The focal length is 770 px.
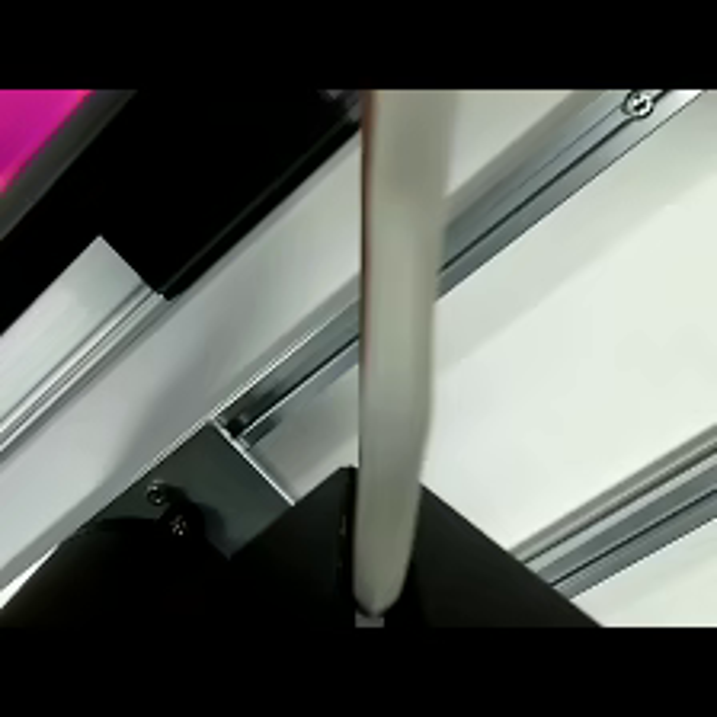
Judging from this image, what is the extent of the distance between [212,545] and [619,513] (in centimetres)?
15.9

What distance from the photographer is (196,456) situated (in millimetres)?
297

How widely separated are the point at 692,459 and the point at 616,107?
129mm

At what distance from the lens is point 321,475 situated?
30.8cm

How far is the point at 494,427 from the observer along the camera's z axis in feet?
0.954

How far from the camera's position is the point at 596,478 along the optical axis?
28.9 cm

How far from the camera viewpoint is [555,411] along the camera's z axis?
0.284 m

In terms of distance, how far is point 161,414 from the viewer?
314 mm

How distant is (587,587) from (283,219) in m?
0.183

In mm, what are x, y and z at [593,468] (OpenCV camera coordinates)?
(96, 37, 288)

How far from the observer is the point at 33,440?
33.6cm

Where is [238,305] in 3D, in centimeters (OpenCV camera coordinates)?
(-3.8, -2.5, 29.0)

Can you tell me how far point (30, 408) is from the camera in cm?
33.3

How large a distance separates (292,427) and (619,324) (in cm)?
12.7

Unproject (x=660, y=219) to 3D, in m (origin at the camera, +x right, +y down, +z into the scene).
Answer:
(0.106, -0.050, 0.252)

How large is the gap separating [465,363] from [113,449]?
15.3cm

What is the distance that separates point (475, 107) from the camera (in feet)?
0.819

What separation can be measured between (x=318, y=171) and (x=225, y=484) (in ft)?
0.407
